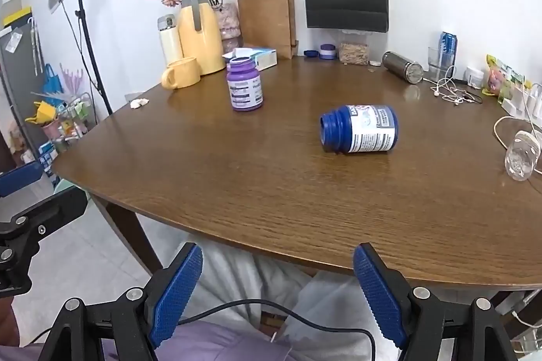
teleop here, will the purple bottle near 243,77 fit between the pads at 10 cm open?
yes
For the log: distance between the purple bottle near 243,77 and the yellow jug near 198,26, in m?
0.372
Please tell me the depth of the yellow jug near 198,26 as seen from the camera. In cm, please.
57.5
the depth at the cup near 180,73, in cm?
59.3
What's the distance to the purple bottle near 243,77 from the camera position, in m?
0.395
